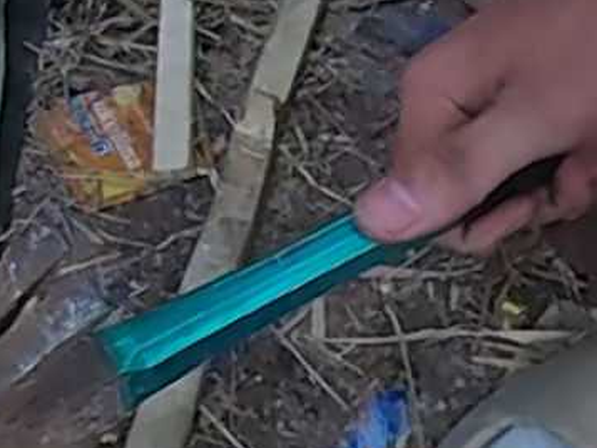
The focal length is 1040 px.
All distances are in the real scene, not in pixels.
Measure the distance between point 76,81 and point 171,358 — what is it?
0.814ft

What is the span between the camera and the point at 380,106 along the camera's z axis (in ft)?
1.608

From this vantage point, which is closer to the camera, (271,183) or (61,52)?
(271,183)

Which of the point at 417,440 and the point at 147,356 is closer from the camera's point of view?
the point at 147,356

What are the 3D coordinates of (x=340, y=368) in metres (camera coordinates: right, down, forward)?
(0.016, 0.055, 0.403)

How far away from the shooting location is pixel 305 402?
0.395 m

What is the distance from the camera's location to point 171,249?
1.403 ft

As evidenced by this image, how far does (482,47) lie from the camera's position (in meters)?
0.313

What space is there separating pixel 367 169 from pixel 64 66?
0.160 metres

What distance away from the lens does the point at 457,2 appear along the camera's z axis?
21.60 inches

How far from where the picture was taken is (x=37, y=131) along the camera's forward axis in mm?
469

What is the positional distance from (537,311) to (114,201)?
183 millimetres

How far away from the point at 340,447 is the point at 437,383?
0.048 metres

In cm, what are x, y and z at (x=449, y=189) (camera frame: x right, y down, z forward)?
(4.2, -1.0, 29.6)

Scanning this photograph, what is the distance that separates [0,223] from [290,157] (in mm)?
129

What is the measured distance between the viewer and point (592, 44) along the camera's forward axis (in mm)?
297

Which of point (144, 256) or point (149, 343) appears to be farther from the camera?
point (144, 256)

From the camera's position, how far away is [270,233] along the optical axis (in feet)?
1.431

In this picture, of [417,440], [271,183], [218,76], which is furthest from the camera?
[218,76]

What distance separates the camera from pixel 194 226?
435mm

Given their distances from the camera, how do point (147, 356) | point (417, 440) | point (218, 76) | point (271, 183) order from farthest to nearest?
point (218, 76) > point (271, 183) > point (417, 440) > point (147, 356)

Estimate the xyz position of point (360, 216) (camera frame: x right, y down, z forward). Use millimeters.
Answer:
(17, -2, 297)

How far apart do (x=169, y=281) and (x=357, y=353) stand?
80 millimetres
